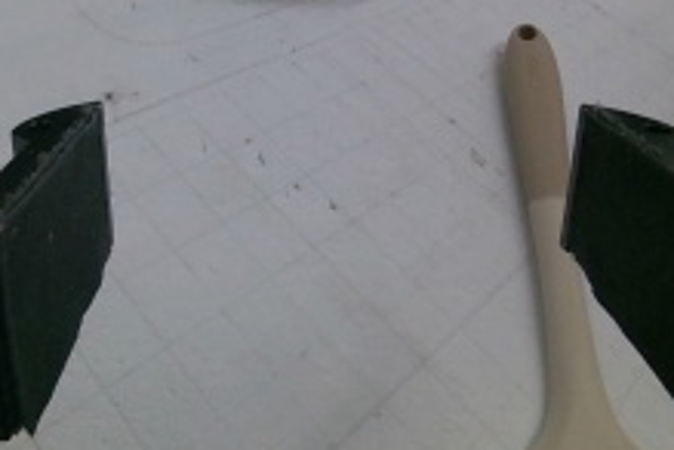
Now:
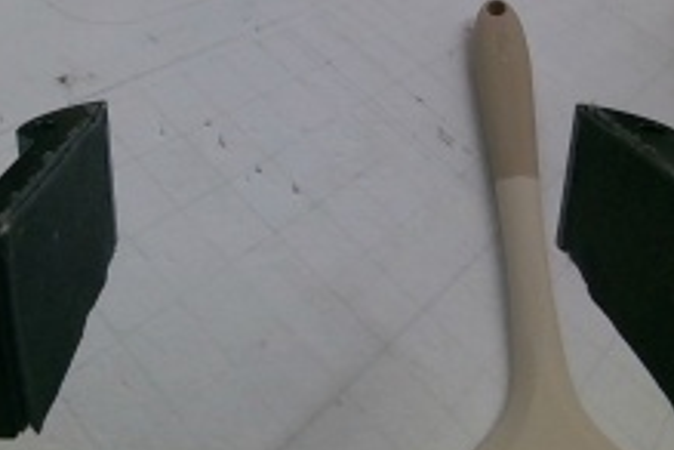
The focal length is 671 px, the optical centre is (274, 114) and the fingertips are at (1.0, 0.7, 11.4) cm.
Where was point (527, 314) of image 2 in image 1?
[561, 333]
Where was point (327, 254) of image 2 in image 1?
[365, 270]
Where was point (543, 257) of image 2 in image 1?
[576, 277]
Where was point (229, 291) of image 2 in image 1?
[270, 303]
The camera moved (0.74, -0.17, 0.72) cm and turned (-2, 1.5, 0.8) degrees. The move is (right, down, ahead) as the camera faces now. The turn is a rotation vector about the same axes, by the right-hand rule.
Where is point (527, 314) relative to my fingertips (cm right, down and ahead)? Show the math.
Same point in image 1: (561, 333)
Lens distortion: small, but the parallax is too slight for a reliable depth
Depth ≈ 21.0 cm
Right of the camera = (x - centre x) * depth / focal length = (527 - 274) * 21.0 / 671 = 7.9 cm
Down from the camera = (y - centre y) * depth / focal length = (314 - 114) * 21.0 / 671 = 6.3 cm
From the fingertips = (right, down, depth) - fingertips = (7.9, 6.3, 21.0) - (1.0, 0.7, 11.4) = (6.9, 5.6, 9.6) cm
Would closing now pinch that exact spot? no
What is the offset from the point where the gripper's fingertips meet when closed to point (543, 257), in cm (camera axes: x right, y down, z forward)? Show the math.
Same point in image 1: (576, 277)
Lens distortion: small, but the parallax is too slight for a reliable depth
Depth ≈ 22.7 cm
Right of the camera = (x - centre x) * depth / focal length = (543 - 274) * 22.7 / 671 = 9.1 cm
Down from the camera = (y - centre y) * depth / focal length = (257 - 114) * 22.7 / 671 = 4.8 cm
From the fingertips = (right, down, depth) - fingertips = (9.1, 4.8, 22.7) - (1.0, 0.7, 11.4) = (8.1, 4.1, 11.3) cm
Would closing now pinch that exact spot? no
